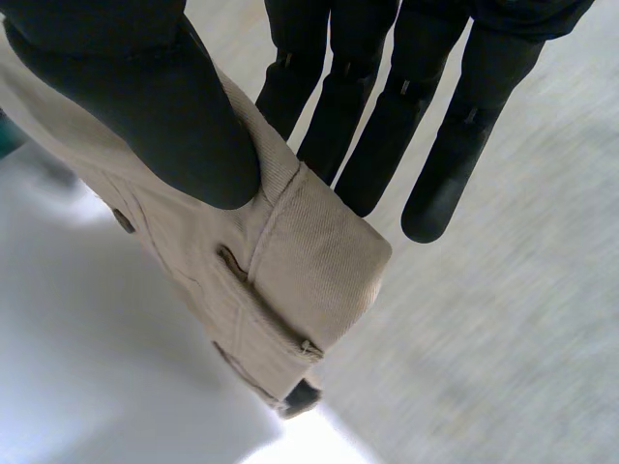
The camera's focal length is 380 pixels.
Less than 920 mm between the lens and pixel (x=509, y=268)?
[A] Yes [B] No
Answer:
A
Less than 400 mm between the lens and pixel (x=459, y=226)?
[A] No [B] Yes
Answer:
A
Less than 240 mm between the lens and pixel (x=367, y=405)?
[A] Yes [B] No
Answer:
B
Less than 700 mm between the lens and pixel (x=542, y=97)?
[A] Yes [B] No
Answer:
A
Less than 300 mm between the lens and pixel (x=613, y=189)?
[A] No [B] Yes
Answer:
A
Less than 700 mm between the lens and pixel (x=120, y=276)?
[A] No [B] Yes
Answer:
B
